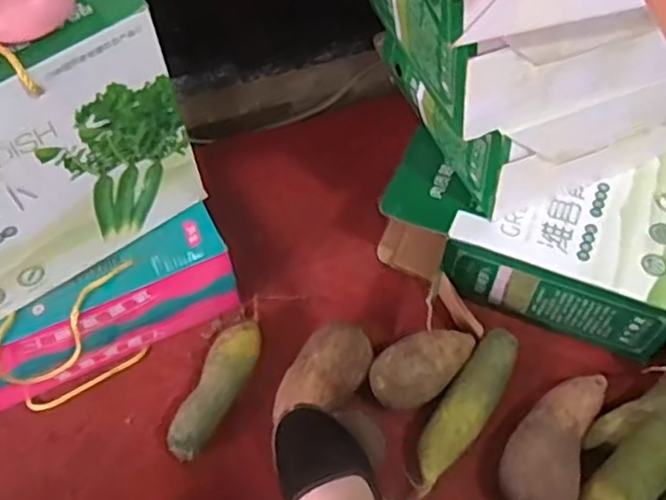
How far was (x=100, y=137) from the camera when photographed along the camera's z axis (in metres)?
0.631

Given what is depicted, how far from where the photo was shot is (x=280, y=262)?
897 mm

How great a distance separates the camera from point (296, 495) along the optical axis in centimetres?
65.4

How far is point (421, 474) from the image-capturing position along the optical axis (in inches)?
28.91

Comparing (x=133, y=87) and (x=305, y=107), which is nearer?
(x=133, y=87)

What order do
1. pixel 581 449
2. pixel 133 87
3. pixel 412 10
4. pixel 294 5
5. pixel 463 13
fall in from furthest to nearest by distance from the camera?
pixel 294 5 → pixel 581 449 → pixel 412 10 → pixel 133 87 → pixel 463 13

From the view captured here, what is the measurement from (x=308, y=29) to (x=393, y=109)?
0.591 feet

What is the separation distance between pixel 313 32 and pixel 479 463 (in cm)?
67.4

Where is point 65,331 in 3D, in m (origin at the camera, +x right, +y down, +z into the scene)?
(-0.295, 0.090, 0.741)

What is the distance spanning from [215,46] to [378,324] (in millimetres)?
472

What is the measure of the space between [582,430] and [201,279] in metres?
0.465

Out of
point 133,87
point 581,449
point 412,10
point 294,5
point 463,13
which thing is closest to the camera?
point 463,13

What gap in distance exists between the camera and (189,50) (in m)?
0.947

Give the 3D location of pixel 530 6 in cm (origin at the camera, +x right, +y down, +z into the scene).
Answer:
(15.2, -18.8, 51.8)

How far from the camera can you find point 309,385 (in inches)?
29.32

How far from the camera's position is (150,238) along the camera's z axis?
0.781 meters

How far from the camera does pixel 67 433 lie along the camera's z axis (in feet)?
2.601

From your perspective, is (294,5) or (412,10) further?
(294,5)

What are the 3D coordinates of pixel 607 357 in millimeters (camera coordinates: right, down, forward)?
(344, 134, 843)

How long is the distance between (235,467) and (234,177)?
42.6 cm

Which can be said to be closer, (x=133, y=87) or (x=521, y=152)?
(x=133, y=87)

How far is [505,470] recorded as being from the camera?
73.0 cm

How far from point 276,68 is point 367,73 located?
0.142 meters
